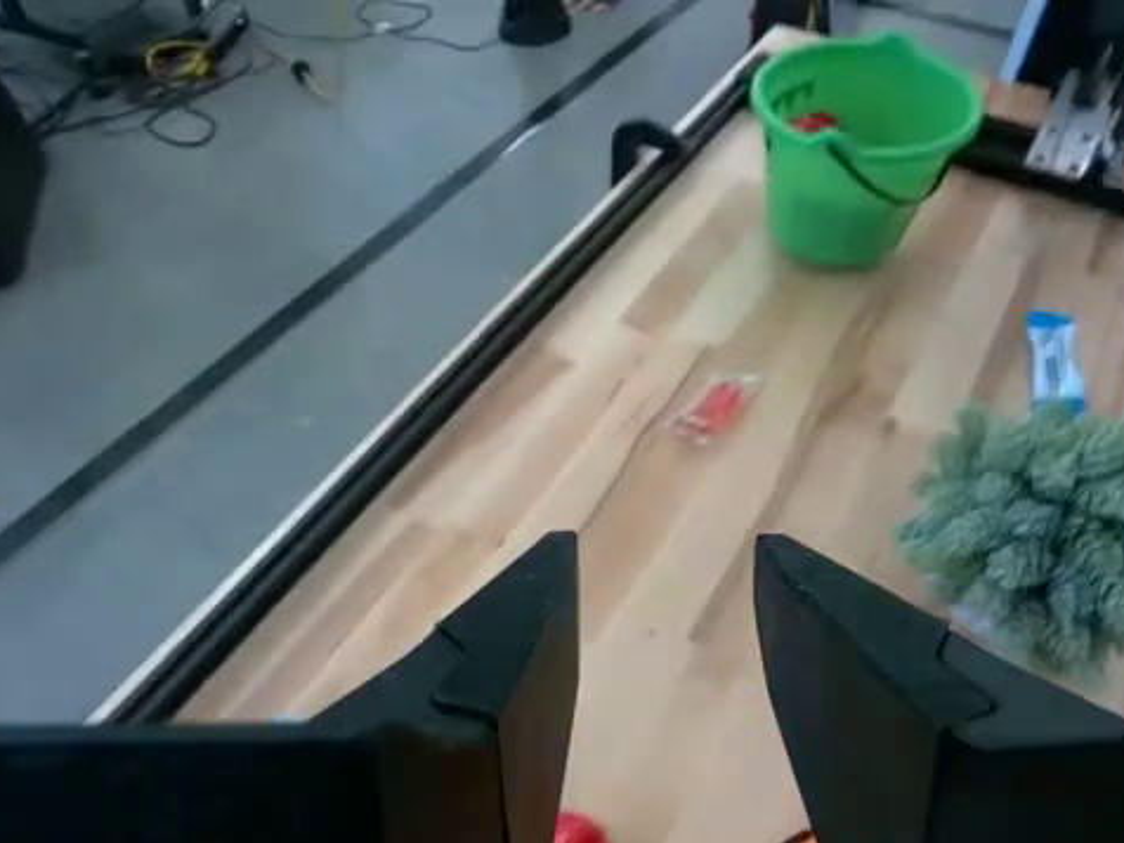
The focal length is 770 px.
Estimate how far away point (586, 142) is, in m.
2.279
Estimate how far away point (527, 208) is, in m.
2.102
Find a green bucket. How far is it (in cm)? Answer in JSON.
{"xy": [853, 175], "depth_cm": 52.9}
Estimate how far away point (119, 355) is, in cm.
183.2
